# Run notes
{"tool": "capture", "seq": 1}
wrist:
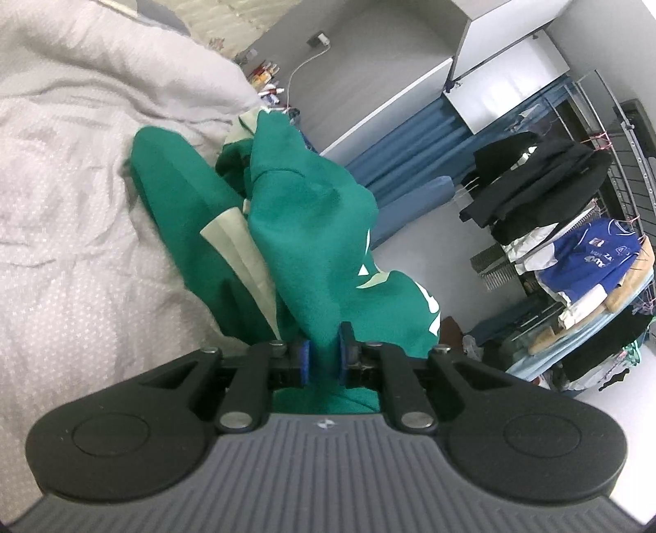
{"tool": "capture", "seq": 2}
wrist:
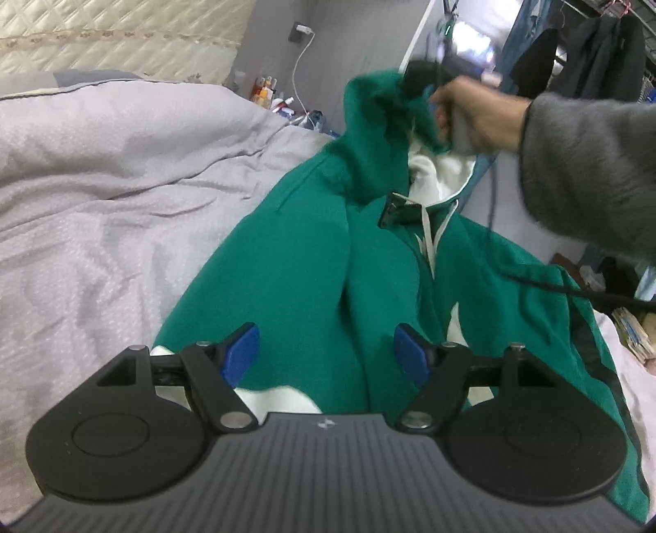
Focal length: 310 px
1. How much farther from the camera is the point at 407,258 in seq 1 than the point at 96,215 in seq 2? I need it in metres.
2.22 metres
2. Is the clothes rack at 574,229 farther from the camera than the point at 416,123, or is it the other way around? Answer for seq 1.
the point at 416,123
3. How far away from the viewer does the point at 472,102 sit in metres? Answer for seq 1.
about 1.80 metres
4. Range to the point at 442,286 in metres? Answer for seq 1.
about 2.44 metres
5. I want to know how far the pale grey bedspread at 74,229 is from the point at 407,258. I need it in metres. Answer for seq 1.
about 2.40 metres
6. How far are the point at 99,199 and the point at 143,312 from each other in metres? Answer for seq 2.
about 0.16 metres
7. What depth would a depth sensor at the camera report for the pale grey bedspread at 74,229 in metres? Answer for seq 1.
about 0.20 metres
